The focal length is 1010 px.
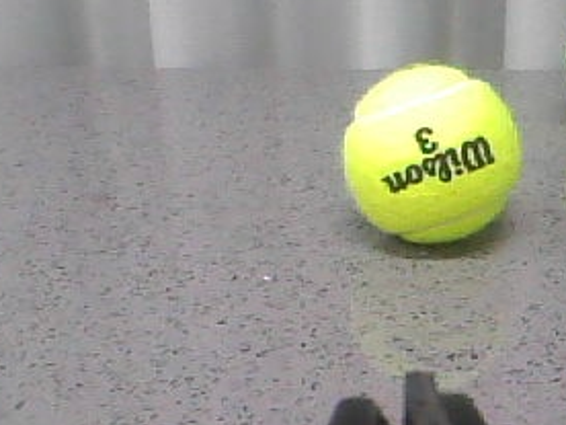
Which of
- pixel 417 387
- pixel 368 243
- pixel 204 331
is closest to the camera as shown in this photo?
pixel 417 387

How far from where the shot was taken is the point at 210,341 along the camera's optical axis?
1.059 feet

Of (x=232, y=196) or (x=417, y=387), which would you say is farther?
(x=232, y=196)

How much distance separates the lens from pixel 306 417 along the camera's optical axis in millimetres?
278

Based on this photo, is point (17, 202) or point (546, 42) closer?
point (17, 202)

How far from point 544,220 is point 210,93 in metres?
0.27

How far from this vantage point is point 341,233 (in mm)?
400

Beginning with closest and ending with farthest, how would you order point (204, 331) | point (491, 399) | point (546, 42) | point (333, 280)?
point (491, 399), point (204, 331), point (333, 280), point (546, 42)

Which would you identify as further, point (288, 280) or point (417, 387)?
point (288, 280)

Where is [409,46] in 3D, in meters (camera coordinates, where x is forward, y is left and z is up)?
(0.638, -0.080, 0.105)

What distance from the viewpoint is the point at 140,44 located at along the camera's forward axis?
67.4 centimetres

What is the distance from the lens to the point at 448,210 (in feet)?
1.18

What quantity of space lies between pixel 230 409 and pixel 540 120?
1.018 ft

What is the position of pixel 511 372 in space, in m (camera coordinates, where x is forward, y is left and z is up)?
(0.295, -0.068, -0.048)

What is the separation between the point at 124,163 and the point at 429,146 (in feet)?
0.62

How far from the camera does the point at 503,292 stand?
0.34m

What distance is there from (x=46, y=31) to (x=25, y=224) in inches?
11.48

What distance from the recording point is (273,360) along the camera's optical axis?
0.31 meters

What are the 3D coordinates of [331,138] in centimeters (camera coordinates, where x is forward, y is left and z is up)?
(51.9, -2.5, 3.8)

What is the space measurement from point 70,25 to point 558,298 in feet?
1.46

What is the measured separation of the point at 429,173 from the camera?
353mm

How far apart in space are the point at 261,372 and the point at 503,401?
7.3 cm

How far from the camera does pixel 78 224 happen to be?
0.42m
